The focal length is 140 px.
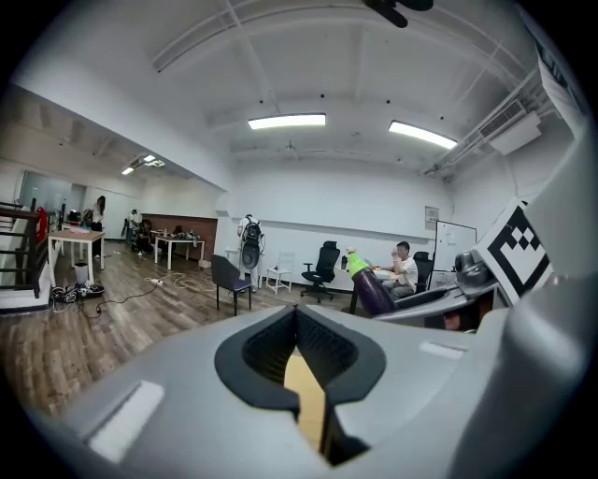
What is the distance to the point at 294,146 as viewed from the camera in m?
3.170

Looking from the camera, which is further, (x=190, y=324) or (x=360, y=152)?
(x=360, y=152)

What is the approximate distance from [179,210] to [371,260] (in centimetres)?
622.3

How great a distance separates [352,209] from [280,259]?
204.0 centimetres

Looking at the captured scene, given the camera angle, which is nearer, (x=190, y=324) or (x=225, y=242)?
(x=190, y=324)

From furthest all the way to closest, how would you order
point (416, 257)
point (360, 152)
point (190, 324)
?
point (360, 152)
point (416, 257)
point (190, 324)

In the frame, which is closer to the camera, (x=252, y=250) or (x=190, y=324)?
(x=190, y=324)

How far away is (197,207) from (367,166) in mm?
5159

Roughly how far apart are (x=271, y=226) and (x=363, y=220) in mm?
2282

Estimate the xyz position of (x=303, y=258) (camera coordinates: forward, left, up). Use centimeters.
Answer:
(348.1, -17.0, -52.6)

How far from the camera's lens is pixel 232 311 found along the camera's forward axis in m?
1.816

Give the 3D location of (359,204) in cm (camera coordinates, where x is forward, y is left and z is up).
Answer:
(317.2, -150.5, 79.5)

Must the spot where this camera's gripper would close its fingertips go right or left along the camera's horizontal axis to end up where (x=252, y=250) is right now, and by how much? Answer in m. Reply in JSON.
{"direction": "left", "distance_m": 0.847}

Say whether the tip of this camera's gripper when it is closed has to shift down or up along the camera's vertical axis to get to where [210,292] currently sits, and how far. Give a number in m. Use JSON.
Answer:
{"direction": "down", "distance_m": 0.945}

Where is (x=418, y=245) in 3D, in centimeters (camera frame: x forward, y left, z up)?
(293.4, -308.8, -20.4)

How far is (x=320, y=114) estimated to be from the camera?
5.542 feet

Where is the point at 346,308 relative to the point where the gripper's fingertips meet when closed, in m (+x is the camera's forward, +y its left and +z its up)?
(2.276, -0.917, -1.262)

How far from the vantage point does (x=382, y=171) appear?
10.053ft

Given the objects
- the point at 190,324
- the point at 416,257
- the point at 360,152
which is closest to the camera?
the point at 190,324

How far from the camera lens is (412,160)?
8.715 feet

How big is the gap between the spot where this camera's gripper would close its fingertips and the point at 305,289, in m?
3.369

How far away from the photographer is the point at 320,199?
10.938 feet

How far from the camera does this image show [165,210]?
4.271 metres

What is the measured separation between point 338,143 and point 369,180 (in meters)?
1.154

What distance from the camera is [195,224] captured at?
4.090m

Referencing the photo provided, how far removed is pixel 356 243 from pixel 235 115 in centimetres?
397.4

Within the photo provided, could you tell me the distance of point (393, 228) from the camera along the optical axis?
301.9 cm
